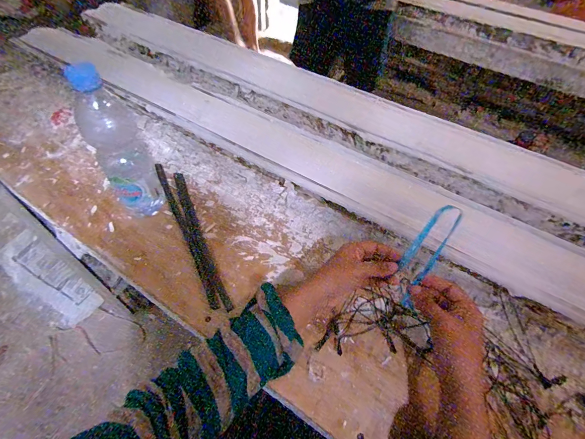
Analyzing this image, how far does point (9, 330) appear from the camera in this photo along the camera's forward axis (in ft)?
3.897

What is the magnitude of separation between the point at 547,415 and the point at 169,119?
2.518ft

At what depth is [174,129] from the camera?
63.8cm

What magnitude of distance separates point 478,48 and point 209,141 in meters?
1.209

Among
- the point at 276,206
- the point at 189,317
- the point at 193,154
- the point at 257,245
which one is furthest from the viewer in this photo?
the point at 193,154

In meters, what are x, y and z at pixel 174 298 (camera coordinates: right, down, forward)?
(-0.171, 0.115, 0.435)

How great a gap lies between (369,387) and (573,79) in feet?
4.545

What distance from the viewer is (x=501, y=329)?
0.428 metres

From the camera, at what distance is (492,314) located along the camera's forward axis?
43.9cm

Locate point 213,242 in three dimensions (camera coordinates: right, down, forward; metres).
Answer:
(-0.130, 0.039, 0.491)

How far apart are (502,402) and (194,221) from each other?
506mm

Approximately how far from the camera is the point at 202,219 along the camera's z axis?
517mm

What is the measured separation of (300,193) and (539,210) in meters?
0.423

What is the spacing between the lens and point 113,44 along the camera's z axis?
2.853ft

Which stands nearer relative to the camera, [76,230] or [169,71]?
[76,230]

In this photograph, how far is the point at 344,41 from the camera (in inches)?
49.32

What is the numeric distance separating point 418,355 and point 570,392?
0.642ft

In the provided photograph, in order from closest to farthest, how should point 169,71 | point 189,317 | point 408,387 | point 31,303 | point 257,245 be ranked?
point 408,387
point 189,317
point 257,245
point 169,71
point 31,303

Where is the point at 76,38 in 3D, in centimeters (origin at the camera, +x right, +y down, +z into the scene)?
(-58.2, -48.7, 80.3)

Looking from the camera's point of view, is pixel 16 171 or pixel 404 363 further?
pixel 16 171

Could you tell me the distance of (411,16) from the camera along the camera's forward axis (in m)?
1.201

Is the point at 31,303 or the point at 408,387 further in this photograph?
the point at 31,303

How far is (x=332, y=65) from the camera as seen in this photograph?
131.4 centimetres
